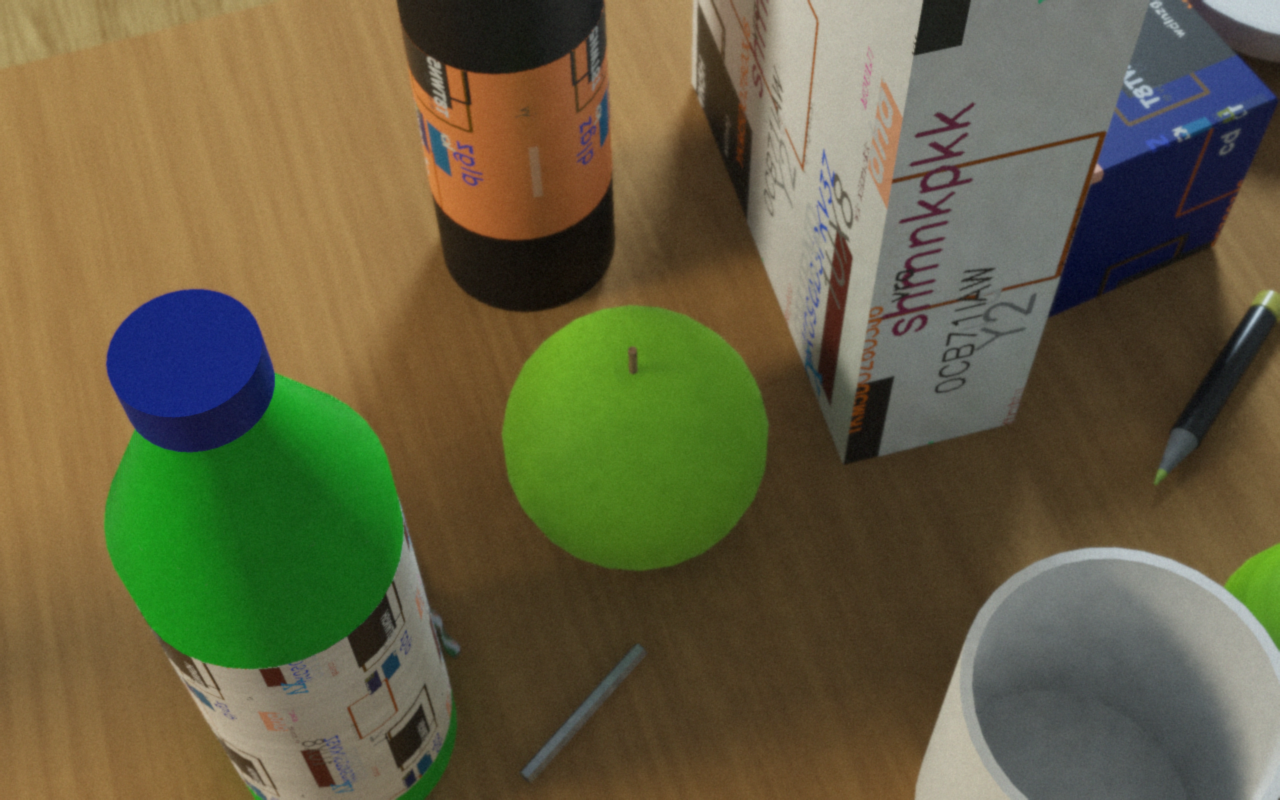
1. How far is point (585, 196) from me, looking through this camera?
21.1 in.
2. How far back from the lens is the bottle seen at (273, 561)?
14.0 in.
3. How far is point (1160, 757) from where the picture was taken?
19.0 in.
4. Quick check: how far is the pen seen at (1221, 380) from the bottle seen at (273, 561)?
12.8 in.
